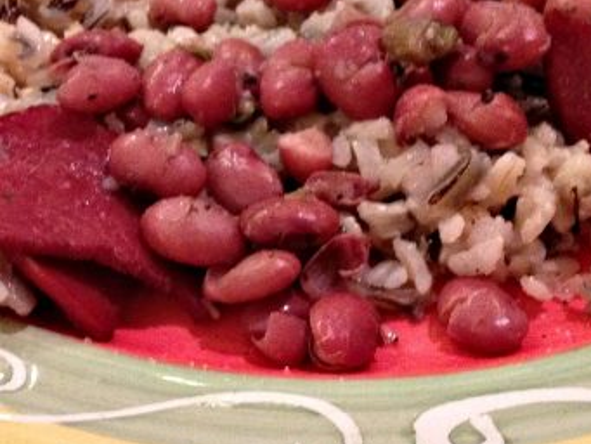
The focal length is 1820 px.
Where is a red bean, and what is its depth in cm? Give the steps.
Location: (193, 231)
Edges: (141, 219), (243, 245)
Apparent size = √((243 − 141)² + (245 − 219)²) = 105 px
Actual size ≈ 1.5 cm
Distance = focal length × actual size ÷ apparent size = 1820 × 1.5 ÷ 105 = 26.0 cm
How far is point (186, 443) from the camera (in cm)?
23.1
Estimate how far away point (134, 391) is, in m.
0.239
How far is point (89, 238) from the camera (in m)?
0.253
